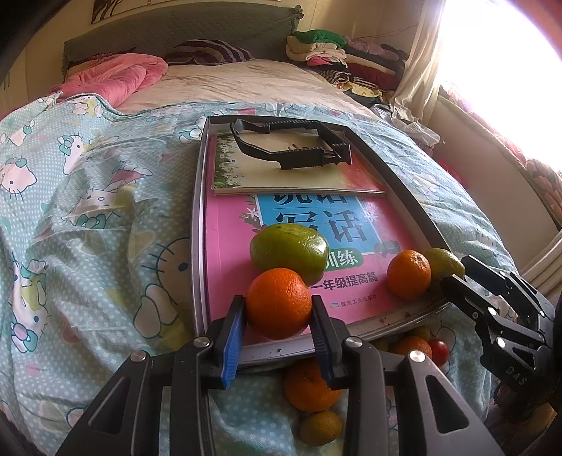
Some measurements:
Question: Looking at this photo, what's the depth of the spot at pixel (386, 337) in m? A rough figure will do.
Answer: 0.14m

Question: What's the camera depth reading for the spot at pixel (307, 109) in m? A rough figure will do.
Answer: 0.39m

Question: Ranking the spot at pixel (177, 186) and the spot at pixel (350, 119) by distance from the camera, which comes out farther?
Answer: the spot at pixel (350, 119)

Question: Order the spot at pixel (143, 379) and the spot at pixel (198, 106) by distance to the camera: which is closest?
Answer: the spot at pixel (143, 379)

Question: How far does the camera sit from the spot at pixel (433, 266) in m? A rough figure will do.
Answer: 0.15m

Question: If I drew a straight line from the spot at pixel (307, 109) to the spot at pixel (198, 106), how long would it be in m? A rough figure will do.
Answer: 0.23m

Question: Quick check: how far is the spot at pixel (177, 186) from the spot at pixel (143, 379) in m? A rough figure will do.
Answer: 0.18m

